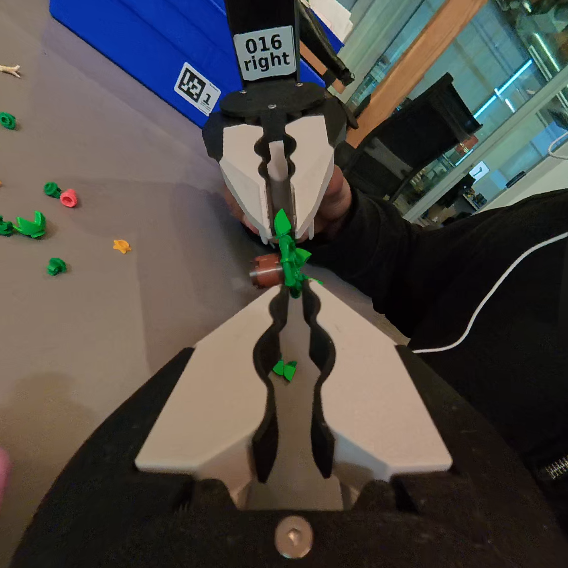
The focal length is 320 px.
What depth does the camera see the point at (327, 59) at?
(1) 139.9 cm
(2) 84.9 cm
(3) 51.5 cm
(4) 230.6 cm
(1)

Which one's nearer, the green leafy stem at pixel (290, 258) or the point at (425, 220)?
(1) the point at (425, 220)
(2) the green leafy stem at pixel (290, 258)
(2)

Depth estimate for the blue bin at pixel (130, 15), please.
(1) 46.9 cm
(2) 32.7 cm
(2)

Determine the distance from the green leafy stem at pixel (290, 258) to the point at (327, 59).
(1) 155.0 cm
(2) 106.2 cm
(1)

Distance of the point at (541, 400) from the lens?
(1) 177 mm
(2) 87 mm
(1)

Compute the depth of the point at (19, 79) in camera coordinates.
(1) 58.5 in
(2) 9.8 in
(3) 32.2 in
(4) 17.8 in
(2)

